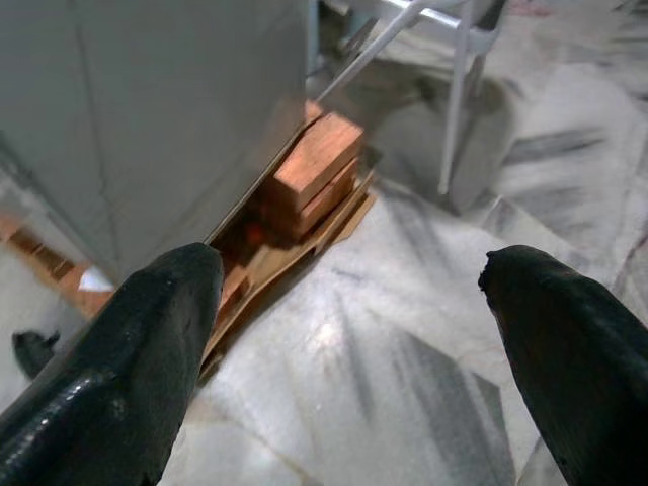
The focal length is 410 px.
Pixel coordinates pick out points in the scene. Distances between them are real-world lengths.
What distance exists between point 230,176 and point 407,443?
1.799 ft

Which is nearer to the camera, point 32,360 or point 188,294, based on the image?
point 188,294

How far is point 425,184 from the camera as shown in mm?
1005

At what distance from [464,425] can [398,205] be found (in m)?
0.483

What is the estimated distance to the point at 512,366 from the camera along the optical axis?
9.1 cm

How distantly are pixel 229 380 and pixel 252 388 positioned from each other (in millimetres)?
46

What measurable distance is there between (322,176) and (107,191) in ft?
1.403

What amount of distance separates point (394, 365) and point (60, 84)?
68.5cm

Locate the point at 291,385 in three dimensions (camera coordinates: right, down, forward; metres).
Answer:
(-0.062, 0.271, 0.754)

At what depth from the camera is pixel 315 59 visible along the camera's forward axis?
117.9 cm

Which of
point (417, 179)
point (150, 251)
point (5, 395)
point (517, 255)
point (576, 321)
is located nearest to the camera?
point (576, 321)

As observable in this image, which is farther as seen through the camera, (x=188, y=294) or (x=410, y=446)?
(x=410, y=446)

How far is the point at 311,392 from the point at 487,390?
33.5 centimetres

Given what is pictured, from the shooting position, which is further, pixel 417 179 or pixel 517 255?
pixel 417 179

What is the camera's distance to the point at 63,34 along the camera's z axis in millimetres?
299

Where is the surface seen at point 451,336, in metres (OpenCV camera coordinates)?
(0.254, 0.198, 0.821)

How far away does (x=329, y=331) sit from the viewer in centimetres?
80.9

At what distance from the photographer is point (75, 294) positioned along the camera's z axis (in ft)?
1.986

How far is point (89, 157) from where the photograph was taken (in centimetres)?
37.1

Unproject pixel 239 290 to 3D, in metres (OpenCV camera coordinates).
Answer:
(-0.162, 0.099, 0.782)

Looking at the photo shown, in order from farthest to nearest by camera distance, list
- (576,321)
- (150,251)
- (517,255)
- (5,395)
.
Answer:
(5,395)
(150,251)
(517,255)
(576,321)

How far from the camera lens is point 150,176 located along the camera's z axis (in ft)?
1.487

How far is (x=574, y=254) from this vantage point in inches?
36.70
